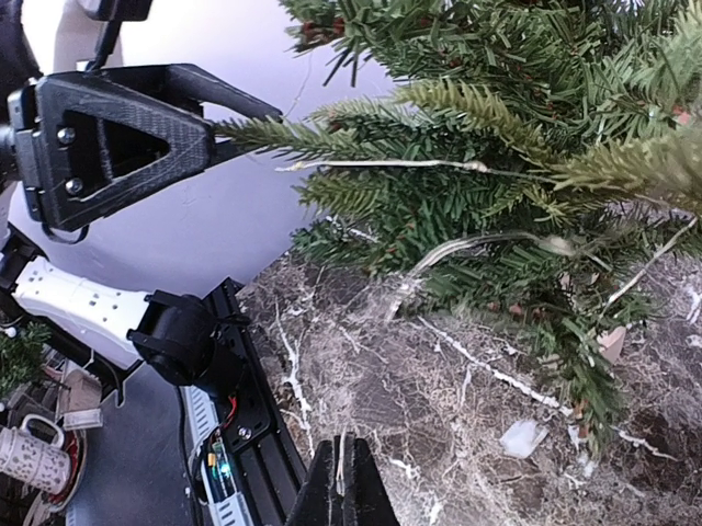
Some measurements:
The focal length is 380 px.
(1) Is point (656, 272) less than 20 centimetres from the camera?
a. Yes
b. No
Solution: b. No
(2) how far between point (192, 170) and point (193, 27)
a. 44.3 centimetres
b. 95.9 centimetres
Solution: a. 44.3 centimetres
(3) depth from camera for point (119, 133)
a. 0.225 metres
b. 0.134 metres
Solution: b. 0.134 metres
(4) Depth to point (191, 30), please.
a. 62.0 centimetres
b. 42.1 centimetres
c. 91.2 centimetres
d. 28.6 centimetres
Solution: b. 42.1 centimetres
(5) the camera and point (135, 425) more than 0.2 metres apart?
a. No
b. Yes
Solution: b. Yes
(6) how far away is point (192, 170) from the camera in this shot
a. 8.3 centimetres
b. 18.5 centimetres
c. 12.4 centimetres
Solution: c. 12.4 centimetres
